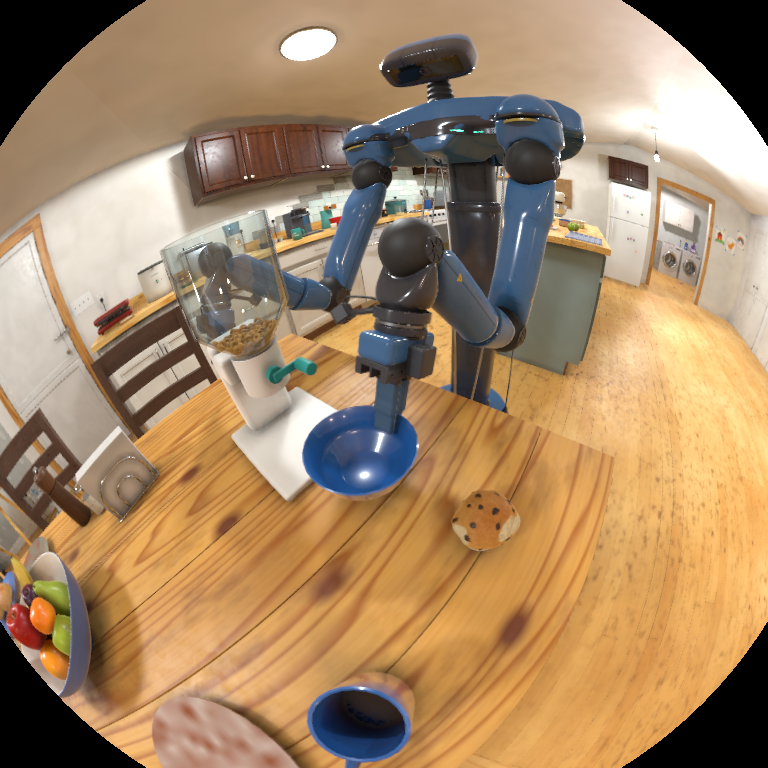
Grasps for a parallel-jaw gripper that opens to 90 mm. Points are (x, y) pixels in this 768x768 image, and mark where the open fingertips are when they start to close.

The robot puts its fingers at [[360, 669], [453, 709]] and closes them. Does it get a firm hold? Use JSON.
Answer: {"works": false, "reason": "slips"}

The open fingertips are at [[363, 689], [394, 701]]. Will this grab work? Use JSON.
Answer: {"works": false, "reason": "too_narrow"}

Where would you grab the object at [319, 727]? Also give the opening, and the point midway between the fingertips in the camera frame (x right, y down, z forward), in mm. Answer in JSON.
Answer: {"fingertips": [[339, 682], [415, 717]], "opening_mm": 90, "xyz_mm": [-8, 326, 139]}

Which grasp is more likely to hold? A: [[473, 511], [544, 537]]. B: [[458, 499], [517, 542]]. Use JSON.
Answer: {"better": "B", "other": "finger_hits_object"}

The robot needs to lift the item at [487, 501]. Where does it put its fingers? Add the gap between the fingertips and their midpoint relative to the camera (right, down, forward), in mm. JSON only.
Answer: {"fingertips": [[449, 509], [520, 538]], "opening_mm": 90, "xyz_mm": [112, 156, 260]}

